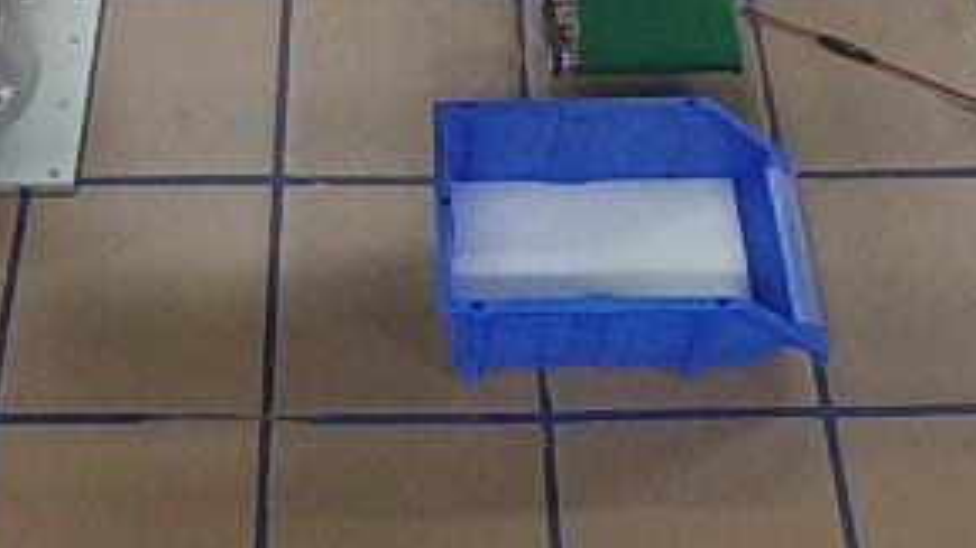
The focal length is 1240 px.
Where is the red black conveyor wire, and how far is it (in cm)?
(836, 45), 125.5 cm
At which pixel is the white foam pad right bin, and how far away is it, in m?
(506, 237), 1.112 m
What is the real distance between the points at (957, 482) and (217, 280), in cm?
65.5
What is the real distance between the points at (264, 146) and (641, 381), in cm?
41.9
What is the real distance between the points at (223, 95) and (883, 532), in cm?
71.7
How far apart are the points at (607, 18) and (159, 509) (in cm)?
60.9
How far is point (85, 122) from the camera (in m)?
1.207
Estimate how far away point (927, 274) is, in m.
1.123
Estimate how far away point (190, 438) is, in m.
1.055
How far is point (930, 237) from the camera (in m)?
1.145
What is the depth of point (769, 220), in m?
1.087
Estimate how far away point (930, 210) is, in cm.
115.5
